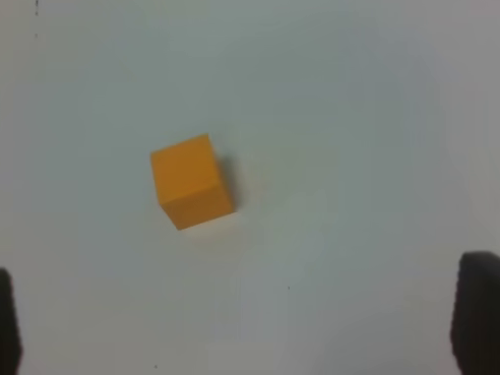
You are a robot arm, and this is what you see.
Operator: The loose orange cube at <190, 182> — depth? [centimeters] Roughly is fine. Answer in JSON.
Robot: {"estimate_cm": 38}
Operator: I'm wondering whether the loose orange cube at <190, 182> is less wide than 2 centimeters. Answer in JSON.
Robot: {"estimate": false}
